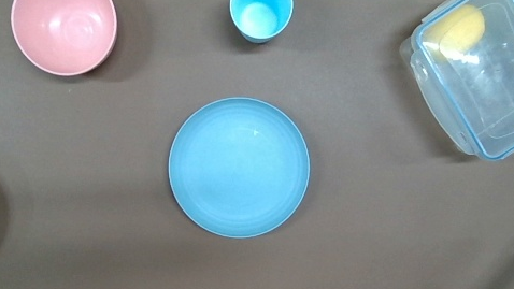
I'm trying to figure out which is smaller in real life, the blue plate located at (239, 161) or the pink plate located at (63, 26). Which is it?
Answer:
pink plate
The pink plate located at (63, 26) stays where it is. Does the blue plate located at (239, 161) need to be moved left or right to reach it?
Answer:
left
Picture-wise, does getting the blue plate located at (239, 161) to the pink plate located at (63, 26) require moving it down or up?
Answer:
up
